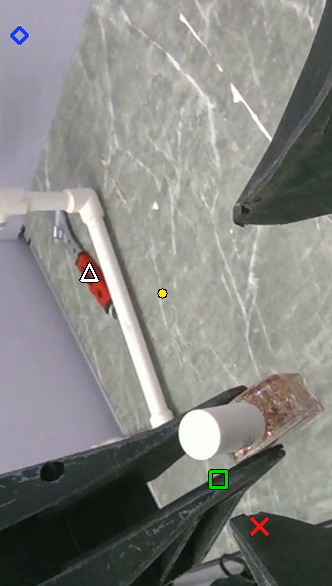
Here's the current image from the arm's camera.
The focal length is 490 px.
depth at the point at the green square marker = 174 mm
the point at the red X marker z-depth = 130 mm
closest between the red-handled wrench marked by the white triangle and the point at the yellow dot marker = the point at the yellow dot marker
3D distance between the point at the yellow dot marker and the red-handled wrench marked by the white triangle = 163 mm
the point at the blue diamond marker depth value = 694 mm
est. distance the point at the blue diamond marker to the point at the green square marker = 692 mm
